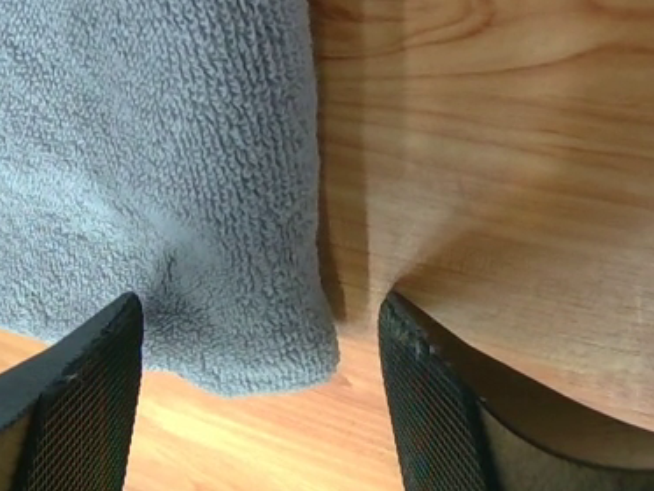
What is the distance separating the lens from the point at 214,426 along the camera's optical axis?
0.224 meters

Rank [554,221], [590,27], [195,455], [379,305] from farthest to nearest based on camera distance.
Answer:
[195,455] > [379,305] > [554,221] > [590,27]

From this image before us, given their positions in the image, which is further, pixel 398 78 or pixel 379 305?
pixel 379 305

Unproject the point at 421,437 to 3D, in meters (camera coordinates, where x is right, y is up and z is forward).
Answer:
(0.015, -0.031, 0.114)

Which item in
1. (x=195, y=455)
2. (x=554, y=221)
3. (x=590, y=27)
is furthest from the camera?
(x=195, y=455)

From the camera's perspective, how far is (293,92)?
112 mm

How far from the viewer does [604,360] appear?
0.447 feet

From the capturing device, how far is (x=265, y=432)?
212 millimetres

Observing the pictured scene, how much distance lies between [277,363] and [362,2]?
0.258ft

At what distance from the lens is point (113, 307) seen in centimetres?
13.2

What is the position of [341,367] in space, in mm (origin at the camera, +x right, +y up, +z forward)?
(3, -31, 174)

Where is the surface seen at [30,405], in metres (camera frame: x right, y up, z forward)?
(-0.038, -0.020, 0.084)

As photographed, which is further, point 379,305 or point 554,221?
point 379,305

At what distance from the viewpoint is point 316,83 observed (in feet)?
0.393

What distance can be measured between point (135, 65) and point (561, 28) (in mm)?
69

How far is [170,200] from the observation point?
0.130 metres

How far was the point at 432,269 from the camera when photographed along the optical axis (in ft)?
0.456

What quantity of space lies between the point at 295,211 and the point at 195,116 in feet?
0.084

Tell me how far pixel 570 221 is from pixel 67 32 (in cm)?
9.5

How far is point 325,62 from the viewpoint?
0.384 feet

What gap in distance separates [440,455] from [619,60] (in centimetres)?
6.2

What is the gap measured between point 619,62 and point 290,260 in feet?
0.217

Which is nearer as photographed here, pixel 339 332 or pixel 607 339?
pixel 607 339
